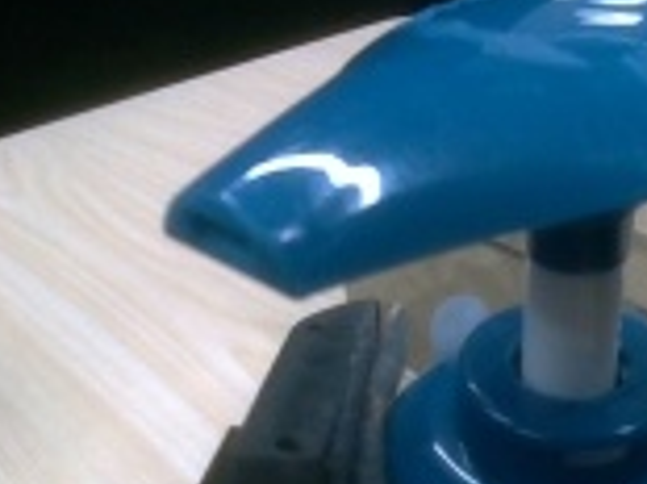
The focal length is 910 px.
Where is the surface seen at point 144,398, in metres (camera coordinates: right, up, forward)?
(-0.067, -0.060, 0.356)

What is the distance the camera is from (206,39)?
4.581 ft

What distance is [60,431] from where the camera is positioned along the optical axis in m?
0.344

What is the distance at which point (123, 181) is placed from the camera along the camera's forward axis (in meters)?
0.523

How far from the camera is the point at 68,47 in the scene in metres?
1.250

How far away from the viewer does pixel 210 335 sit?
38.7 cm

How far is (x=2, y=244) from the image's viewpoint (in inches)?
18.65

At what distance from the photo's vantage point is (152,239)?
462 millimetres

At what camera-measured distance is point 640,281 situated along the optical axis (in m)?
0.383

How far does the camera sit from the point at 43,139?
0.581 meters

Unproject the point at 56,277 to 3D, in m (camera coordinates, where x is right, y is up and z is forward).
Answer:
(-0.120, -0.017, 0.440)
